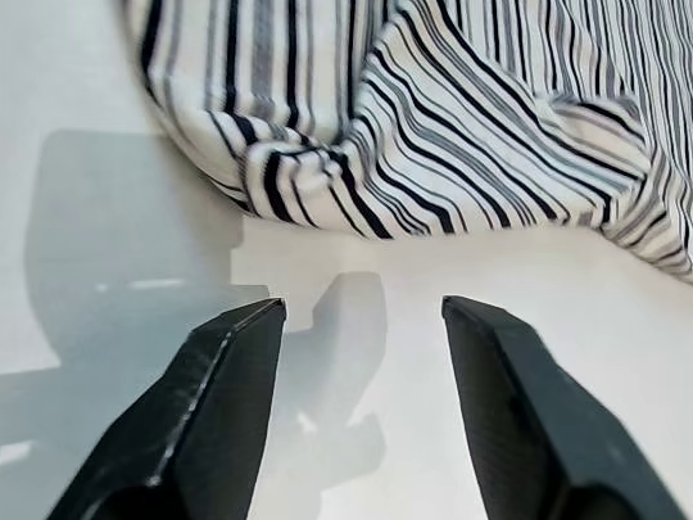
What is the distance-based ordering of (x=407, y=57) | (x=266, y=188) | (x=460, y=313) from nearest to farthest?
(x=460, y=313) < (x=266, y=188) < (x=407, y=57)

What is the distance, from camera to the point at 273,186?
114mm

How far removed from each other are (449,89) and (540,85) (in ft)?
0.180

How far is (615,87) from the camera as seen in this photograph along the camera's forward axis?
0.685 feet

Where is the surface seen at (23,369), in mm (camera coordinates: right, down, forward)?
(-74, 25, 92)

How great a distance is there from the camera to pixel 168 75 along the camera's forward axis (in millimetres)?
114

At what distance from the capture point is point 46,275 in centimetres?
9.9

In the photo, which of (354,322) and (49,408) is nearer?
(49,408)

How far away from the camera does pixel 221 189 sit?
116mm

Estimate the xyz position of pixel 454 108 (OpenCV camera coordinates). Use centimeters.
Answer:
(4.3, -5.9, 15.4)

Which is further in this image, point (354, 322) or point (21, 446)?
point (354, 322)

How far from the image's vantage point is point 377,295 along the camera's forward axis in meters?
0.133

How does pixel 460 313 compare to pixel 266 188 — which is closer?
pixel 460 313

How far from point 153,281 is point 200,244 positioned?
16 millimetres

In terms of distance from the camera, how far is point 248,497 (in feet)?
0.248

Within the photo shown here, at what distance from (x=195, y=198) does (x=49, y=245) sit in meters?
0.036

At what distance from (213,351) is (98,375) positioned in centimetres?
4.9

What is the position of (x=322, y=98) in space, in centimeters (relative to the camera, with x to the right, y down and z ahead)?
(-0.7, -5.2, 13.1)

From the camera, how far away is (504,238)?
0.161m

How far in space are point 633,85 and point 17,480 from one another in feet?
1.039

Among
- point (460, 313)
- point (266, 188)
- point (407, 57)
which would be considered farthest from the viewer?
point (407, 57)

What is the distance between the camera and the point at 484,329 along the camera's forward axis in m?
0.071

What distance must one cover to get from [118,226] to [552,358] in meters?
0.106
